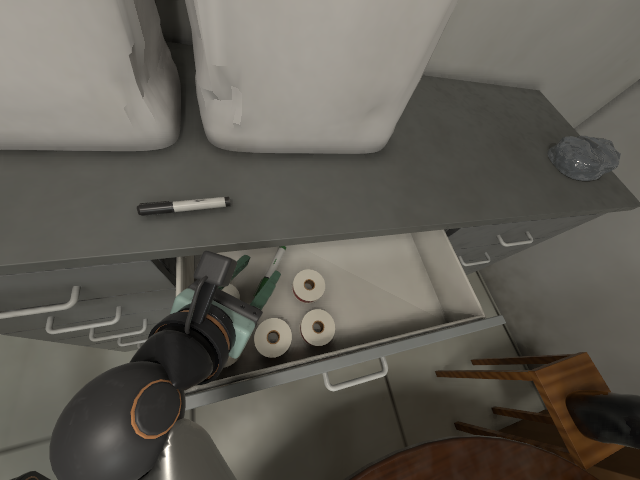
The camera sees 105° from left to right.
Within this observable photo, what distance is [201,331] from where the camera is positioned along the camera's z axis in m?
0.204

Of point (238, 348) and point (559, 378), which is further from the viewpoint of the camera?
point (559, 378)

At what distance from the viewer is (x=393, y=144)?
0.622 metres

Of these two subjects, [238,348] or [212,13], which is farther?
[212,13]

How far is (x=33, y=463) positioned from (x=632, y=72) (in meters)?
2.887

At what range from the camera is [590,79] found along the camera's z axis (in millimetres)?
1025

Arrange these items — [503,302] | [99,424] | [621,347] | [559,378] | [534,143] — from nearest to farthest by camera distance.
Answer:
[99,424] → [534,143] → [559,378] → [621,347] → [503,302]

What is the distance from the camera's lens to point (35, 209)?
1.180ft

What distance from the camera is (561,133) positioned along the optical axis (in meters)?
0.870

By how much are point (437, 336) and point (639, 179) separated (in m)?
1.455

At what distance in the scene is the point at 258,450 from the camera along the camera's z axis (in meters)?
1.133

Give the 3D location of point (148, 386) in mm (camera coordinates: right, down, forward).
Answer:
(-106, 90, 153)

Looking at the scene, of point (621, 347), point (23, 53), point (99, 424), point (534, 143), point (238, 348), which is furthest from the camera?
point (621, 347)

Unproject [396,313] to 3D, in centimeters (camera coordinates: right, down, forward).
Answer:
(18.2, 17.5, 59.0)

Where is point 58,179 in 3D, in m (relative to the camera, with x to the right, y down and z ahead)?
(-0.408, -0.094, 0.387)

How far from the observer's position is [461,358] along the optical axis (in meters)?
1.560

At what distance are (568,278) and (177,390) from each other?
1.930 metres

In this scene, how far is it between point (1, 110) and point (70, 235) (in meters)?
0.189

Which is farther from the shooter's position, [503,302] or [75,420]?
[503,302]

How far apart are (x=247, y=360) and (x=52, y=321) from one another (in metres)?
0.426

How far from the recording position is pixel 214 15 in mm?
308

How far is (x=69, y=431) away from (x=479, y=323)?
1.882ft

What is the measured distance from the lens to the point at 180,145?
18.51 inches
